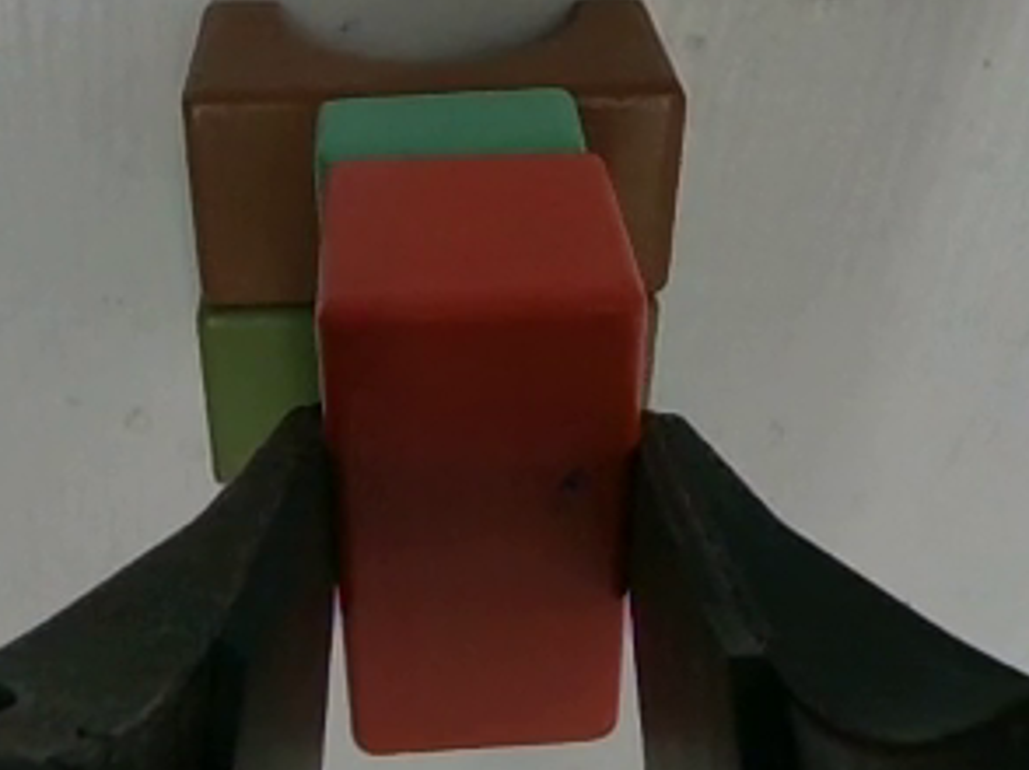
> how wide the red-orange block @ x=484, y=337 is?
The real width of the red-orange block @ x=484, y=337 is roughly 0.028 metres.
> Tell me how long the red-orange block @ x=484, y=337 is, end to end.
Measured along its longest side, the red-orange block @ x=484, y=337 is about 0.062 metres.
> Where along the depth axis is the red-orange block @ x=484, y=337, counting from the camera?
Seen from the camera, the red-orange block @ x=484, y=337 lies at a depth of 0.126 metres.
> From where this photo was taken, how far away is the brown arch block @ x=257, y=78?
From where the picture was taken, the brown arch block @ x=257, y=78 is about 0.162 metres away.
